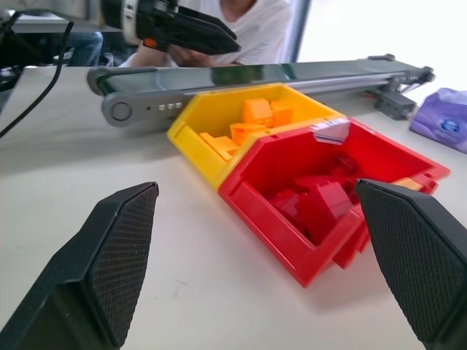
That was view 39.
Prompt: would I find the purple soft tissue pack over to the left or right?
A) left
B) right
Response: B

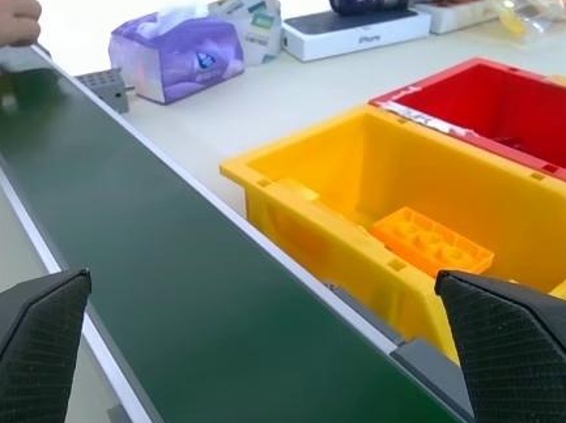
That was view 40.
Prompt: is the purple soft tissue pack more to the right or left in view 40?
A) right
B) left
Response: B

